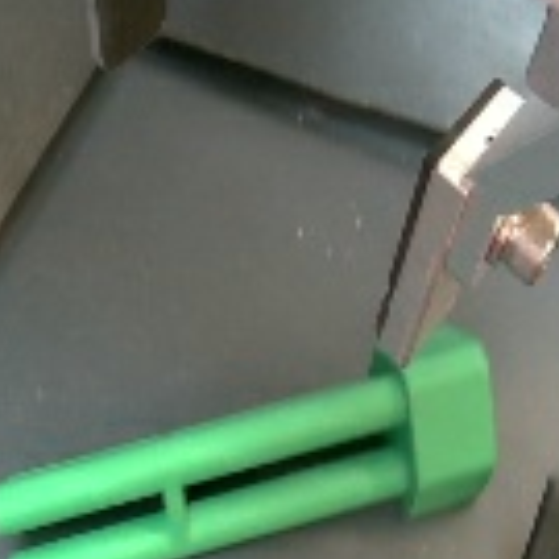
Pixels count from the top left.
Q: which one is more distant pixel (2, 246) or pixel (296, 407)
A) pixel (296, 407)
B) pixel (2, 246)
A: B
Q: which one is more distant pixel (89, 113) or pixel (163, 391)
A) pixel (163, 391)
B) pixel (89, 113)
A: B
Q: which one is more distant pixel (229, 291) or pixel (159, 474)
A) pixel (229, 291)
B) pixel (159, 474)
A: A
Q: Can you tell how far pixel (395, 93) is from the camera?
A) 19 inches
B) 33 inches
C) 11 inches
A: C
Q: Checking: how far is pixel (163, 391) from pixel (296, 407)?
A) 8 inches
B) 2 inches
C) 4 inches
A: B
